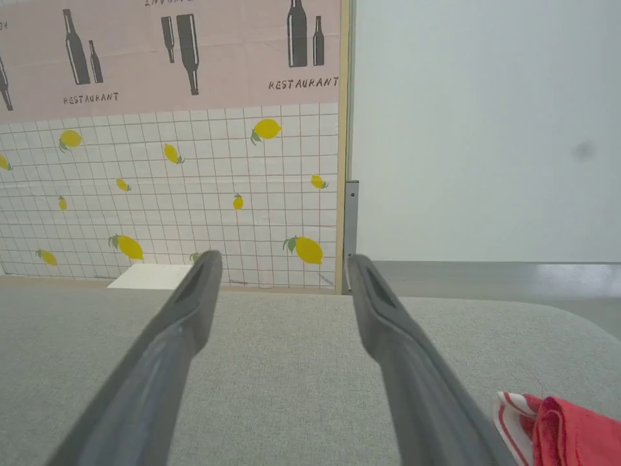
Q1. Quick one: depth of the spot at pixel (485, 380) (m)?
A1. 0.329 metres.

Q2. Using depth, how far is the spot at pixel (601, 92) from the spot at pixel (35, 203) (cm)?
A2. 178.2 centimetres.

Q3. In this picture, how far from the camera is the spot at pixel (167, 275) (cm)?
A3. 97.4 centimetres.

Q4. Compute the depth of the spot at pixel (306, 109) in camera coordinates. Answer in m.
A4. 0.833 metres.

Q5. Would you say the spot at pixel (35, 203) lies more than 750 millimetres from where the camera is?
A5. Yes.

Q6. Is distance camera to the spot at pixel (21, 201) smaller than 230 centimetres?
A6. Yes.

